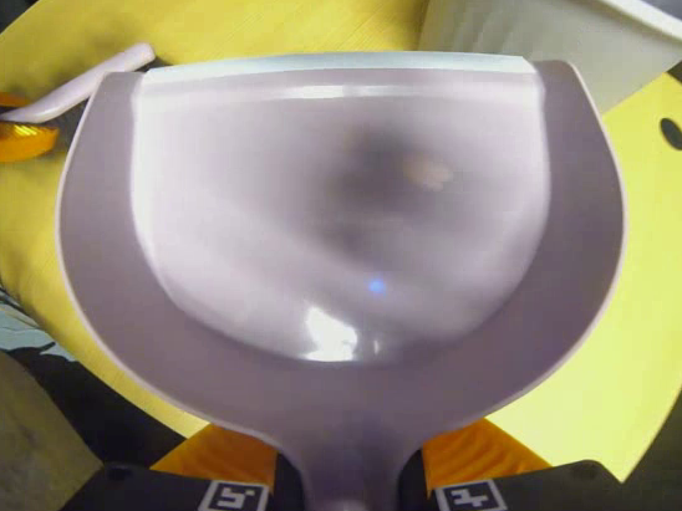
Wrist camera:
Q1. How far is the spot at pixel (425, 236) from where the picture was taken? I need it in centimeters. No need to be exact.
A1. 15 centimeters.

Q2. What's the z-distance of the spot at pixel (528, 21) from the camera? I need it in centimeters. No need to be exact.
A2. 18 centimeters.

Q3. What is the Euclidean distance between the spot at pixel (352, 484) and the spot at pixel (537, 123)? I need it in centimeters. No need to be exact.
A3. 17 centimeters.

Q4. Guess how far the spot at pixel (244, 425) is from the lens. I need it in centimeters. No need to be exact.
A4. 10 centimeters.

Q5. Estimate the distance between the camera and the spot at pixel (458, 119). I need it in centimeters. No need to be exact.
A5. 15 centimeters.

